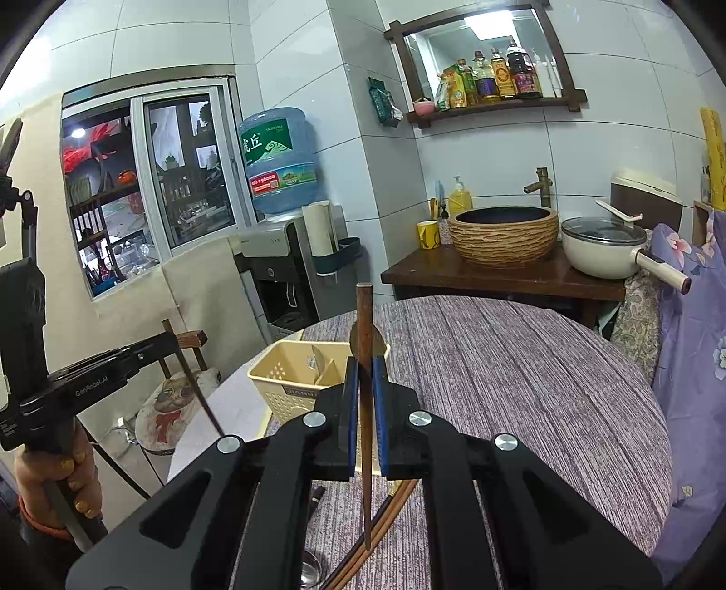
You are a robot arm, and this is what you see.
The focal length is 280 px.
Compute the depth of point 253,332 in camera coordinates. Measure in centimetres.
That's 112.9cm.
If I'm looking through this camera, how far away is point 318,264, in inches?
Roughly 35.4in from the viewpoint.
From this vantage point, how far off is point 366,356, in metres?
0.113m from the camera.
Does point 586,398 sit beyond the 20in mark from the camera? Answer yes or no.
no
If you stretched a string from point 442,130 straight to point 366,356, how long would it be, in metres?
Close to 1.214m.
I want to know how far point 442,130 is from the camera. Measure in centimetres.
Roughly 102.5cm.
